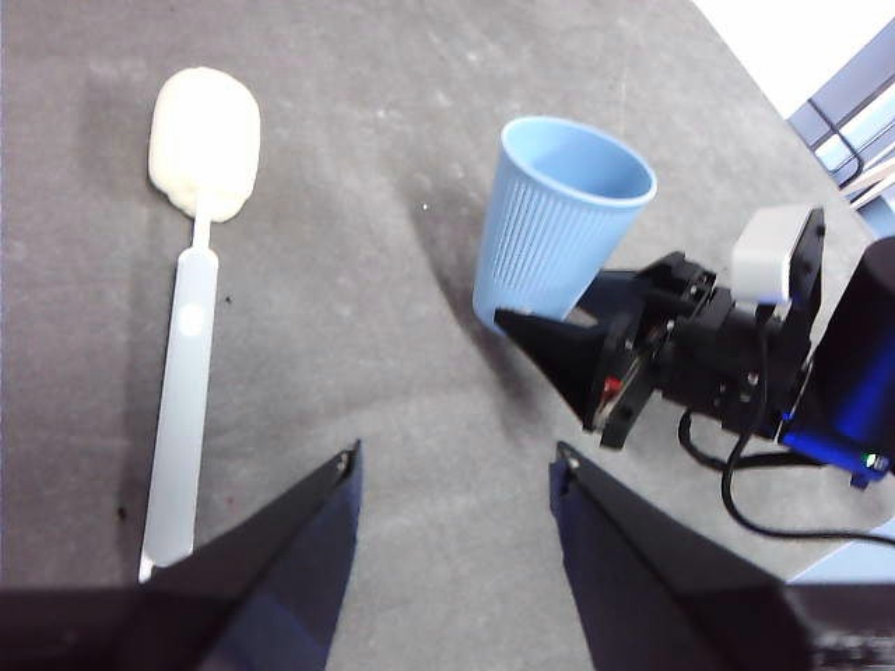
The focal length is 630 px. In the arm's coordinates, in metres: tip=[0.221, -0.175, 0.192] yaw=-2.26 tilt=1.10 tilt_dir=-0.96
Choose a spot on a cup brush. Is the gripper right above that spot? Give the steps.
Cup brush: pixel (186, 364)
Going straight down, the gripper lands at: (254, 653)
Gap right in the image ≈ -0.058 m
Gap up in the image ≈ 0.111 m
Image right, in the arm's axes = (cos(yaw), sin(yaw)) = (cos(-2.26), sin(-2.26)) = (-0.636, -0.772)
Image up, in the arm's axes = (-sin(yaw), cos(yaw)) = (0.772, -0.636)
Move = gap right × image right + gap up × image up = -0.058 × (-0.636, -0.772) + 0.111 × (0.772, -0.636) = (0.123, -0.026) m
Goal = tip + move = (0.221, -0.175) + (0.123, -0.026) = (0.344, -0.201) m
Distance to move = √(0.123² + (-0.026)²) = 0.126 m
Lined up (within 0.02 m)? 0.126 ≥ 0.02, so no
